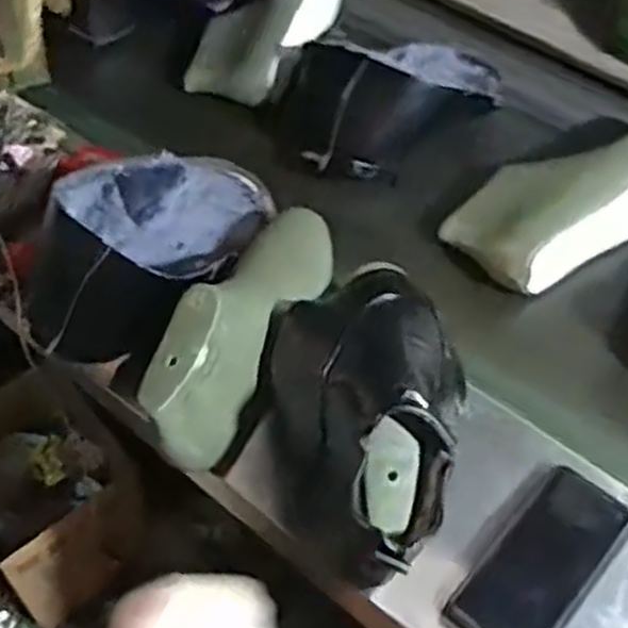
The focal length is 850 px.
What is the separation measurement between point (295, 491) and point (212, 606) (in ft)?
1.504

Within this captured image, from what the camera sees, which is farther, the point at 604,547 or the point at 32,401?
the point at 32,401

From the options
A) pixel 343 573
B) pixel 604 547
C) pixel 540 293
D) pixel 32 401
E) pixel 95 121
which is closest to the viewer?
pixel 343 573

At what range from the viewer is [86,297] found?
2.345 feet

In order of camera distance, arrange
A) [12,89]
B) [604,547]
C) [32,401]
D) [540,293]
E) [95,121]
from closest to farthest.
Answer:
[604,547] → [540,293] → [12,89] → [95,121] → [32,401]

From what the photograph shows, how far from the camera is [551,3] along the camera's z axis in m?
1.182

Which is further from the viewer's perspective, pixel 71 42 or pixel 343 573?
pixel 71 42

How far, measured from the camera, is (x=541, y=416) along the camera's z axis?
33.60 inches

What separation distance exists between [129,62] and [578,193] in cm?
64.5

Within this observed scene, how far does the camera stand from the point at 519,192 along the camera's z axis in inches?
37.05

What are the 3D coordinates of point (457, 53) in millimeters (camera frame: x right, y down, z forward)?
(172, -321, 1121)

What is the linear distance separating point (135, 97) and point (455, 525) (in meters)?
0.809

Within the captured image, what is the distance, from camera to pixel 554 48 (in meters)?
1.158

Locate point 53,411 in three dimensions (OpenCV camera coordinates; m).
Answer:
(-0.440, 0.164, 1.389)

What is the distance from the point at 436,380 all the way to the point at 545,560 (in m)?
0.171

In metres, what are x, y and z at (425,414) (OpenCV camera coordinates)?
(0.077, 0.072, 0.618)

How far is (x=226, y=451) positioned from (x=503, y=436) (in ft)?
0.796

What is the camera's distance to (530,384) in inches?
34.05

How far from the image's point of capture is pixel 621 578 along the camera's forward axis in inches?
28.15

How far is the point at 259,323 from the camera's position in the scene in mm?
729

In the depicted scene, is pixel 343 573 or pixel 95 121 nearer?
pixel 343 573

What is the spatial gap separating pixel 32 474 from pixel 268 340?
0.825 metres

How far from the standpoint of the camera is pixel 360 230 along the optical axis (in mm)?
898
